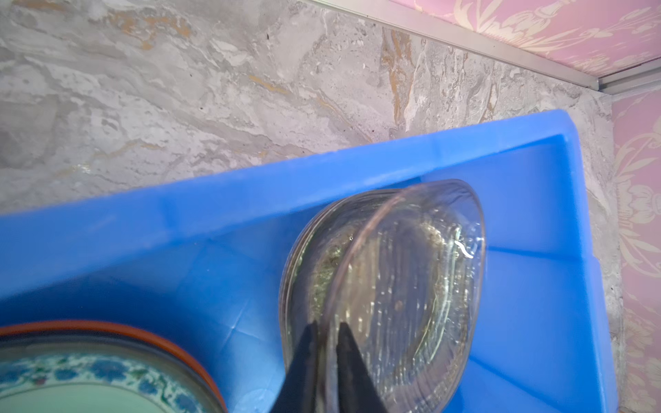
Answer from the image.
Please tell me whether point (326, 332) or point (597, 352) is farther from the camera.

point (597, 352)

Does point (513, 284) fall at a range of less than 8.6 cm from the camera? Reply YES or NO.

NO

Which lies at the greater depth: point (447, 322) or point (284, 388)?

point (447, 322)

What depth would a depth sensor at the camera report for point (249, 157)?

approximately 14.5 cm

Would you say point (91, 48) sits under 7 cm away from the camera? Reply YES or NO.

NO

